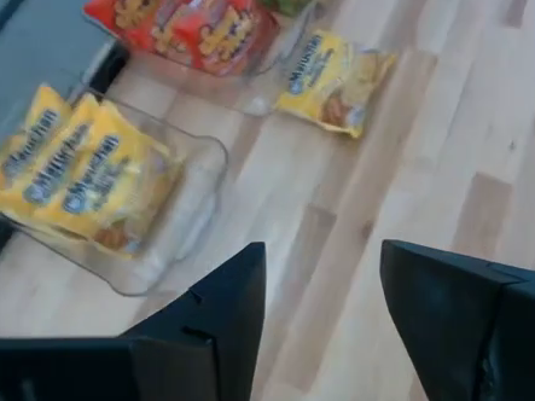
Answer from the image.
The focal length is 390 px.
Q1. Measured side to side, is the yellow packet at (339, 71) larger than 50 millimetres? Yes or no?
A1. yes

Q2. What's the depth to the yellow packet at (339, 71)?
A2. 479 millimetres

